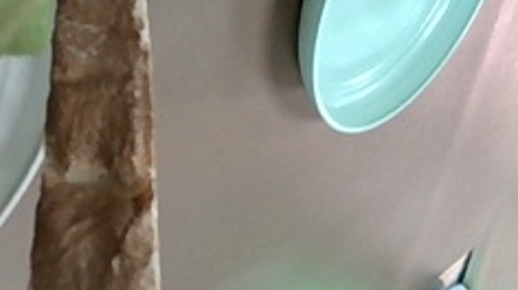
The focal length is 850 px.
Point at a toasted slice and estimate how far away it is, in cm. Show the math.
Pixel: (95, 275)
Opposite edges: (38, 207), (154, 207)
Span in pixels = 154 - 38 = 116 px
Physical span ~ 1.7 cm
Depth = focal length * physical span / span in pixels = 850 * 1.7 / 116 = 12.5 cm
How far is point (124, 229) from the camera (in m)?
0.12
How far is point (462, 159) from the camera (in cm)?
78.0
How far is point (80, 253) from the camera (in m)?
0.12
